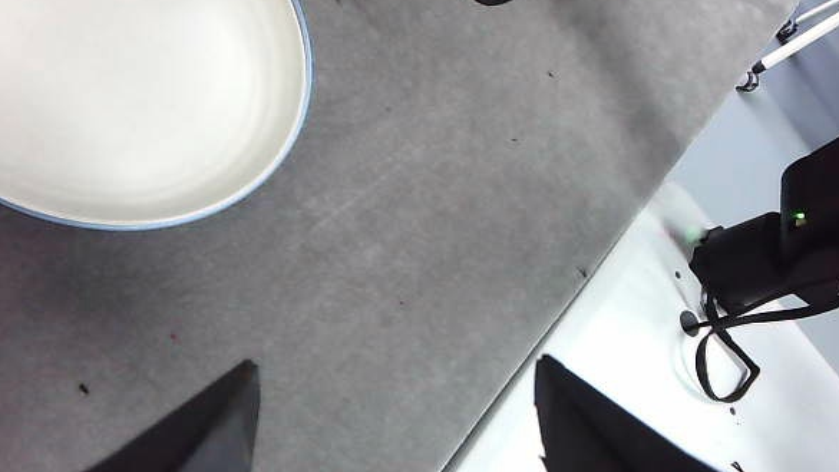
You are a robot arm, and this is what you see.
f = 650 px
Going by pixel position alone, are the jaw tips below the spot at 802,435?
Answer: no
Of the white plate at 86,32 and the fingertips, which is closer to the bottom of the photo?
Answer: the fingertips
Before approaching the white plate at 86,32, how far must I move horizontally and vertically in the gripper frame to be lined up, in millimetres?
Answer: left 147; up 46
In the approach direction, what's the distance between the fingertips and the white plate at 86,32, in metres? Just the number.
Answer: 0.213
